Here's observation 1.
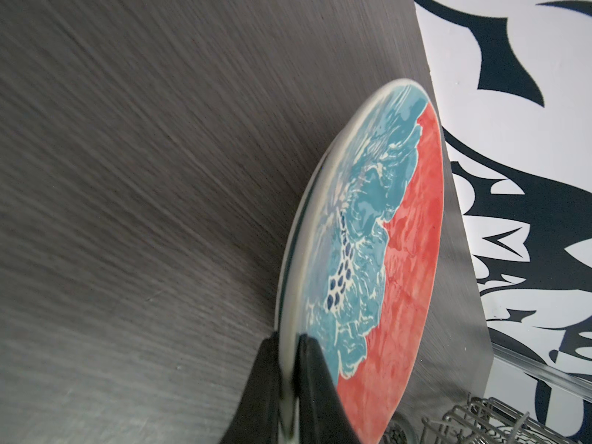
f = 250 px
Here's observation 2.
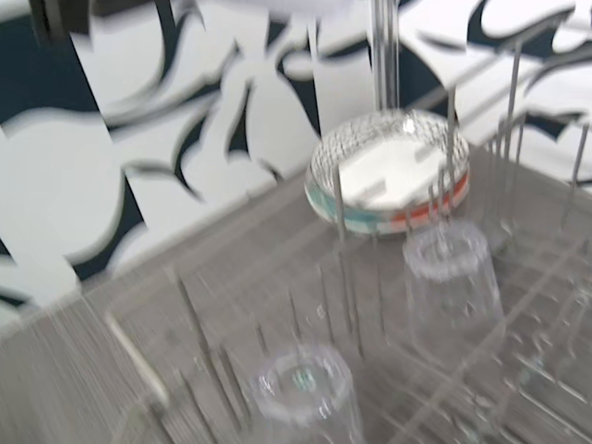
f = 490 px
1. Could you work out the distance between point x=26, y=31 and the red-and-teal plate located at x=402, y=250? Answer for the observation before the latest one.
9.2 in
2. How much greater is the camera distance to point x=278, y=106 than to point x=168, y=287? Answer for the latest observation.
6.3 in
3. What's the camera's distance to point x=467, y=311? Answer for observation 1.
19.2 in
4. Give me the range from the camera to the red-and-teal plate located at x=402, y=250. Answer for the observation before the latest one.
8.4 in
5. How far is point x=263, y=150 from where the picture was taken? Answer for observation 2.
31.5 in
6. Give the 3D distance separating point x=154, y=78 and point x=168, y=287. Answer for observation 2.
9.9 in
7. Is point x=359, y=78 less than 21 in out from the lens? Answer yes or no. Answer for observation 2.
no
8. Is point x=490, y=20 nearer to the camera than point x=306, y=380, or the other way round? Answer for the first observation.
point x=306, y=380
